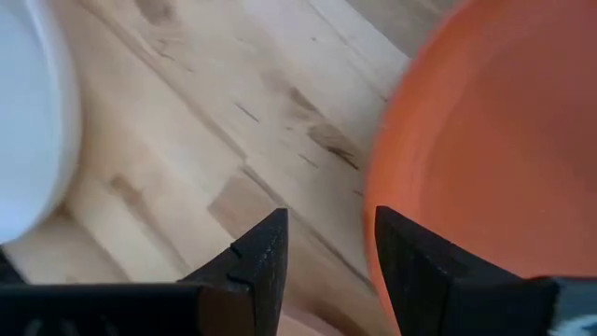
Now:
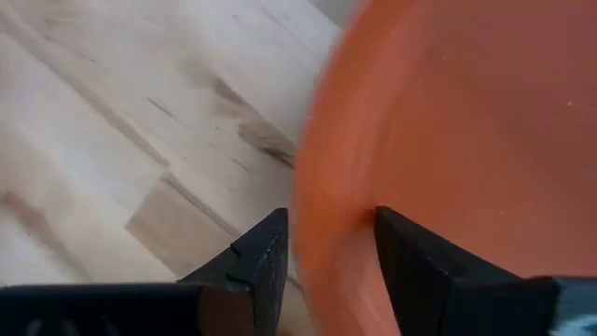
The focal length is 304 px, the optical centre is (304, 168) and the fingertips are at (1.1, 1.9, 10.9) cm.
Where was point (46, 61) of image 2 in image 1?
[157, 71]
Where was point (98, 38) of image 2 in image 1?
[199, 54]
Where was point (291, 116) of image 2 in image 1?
[353, 121]
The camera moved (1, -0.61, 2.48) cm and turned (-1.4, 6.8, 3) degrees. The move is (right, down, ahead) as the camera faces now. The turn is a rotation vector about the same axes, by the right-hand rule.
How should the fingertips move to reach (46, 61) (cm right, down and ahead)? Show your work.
In image 1: (157, 71)
Lens distortion: small
With the camera's turn undone = (157, 71) rotated by (1.4, -6.8, -3) degrees = (102, 65)
Disparity in x = 102 − 46 = 56 px
Pixels from centre = 102 − 304 = -202 px
Depth = (focal length × move right − pixels from centre × move ahead) / disparity = (304 × 1 − (-202) × 2.48) / 56 = (304 − (-500.96)) / 56 = 804.96 / 56 = 14.4 cm
Right of the camera ≈ -12.4 cm
Down from the camera ≈ -5.2 cm
From the fingertips = (right, down, depth) − fingertips = (-12.4, -5.2, 14.4) − (1.1, 1.9, 10.9) = (-13.5, -7.1, 3.5) cm
Between the fingers? no
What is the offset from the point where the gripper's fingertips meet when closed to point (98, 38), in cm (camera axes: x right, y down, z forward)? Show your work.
In image 1: (199, 54)
Lens distortion: small
With the camera's turn undone = (199, 54) rotated by (1.4, -6.8, -3) degrees = (149, 46)
Disparity in x = 149 − 98 = 51 px
Pixels from centre = 149 − 304 = -155 px
Depth = (focal length × move right − pixels from centre × move ahead) / disparity = (304 × 1 − (-155) × 2.48) / 51 = (304 − (-384.4)) / 51 = 688.4 / 51 = 13.5 cm
Right of the camera ≈ -9.3 cm
Down from the camera ≈ -5.9 cm
From the fingertips = (right, down, depth) − fingertips = (-9.3, -5.9, 13.5) − (1.1, 1.9, 10.9) = (-10.4, -7.8, 2.6) cm
Between the fingers? no
